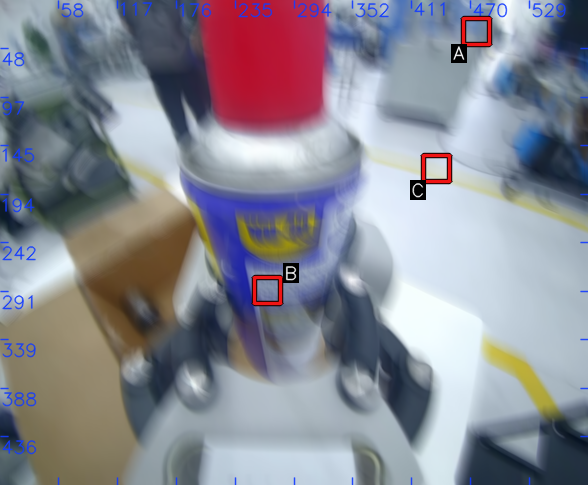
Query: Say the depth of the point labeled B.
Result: 0.08 m
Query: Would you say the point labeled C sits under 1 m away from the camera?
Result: no
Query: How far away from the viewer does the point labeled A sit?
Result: 2.48 m
